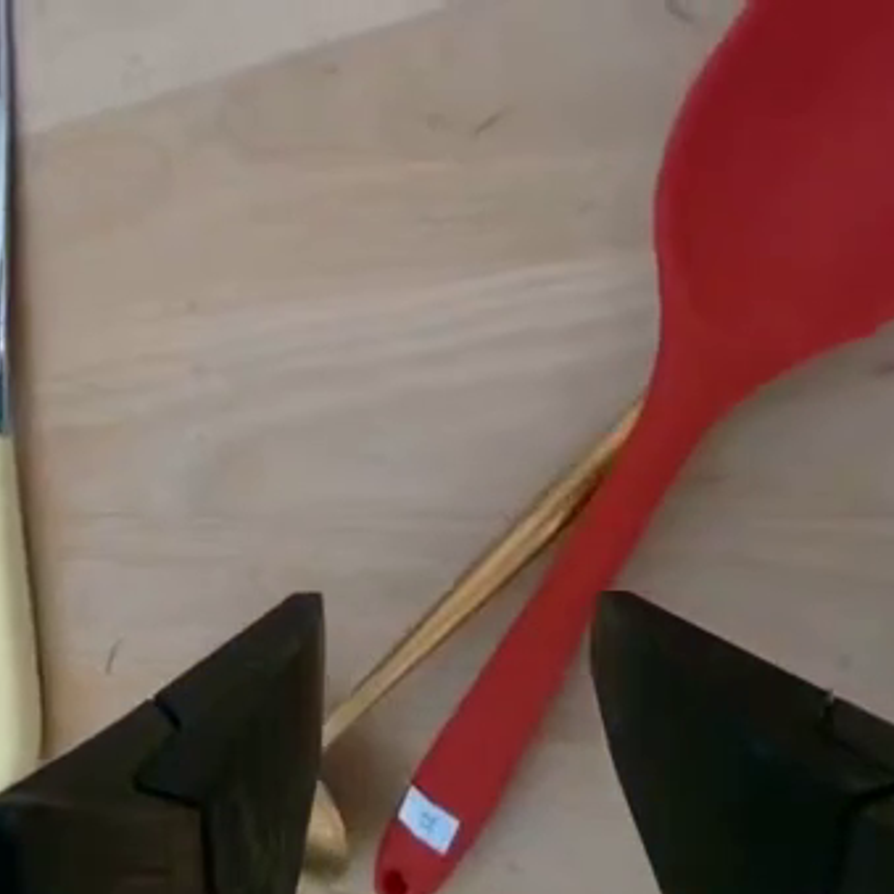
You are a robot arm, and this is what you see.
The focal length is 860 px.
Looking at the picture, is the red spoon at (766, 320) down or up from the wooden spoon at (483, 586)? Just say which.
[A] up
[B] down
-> A
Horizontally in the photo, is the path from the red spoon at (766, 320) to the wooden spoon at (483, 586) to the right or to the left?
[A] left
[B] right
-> A
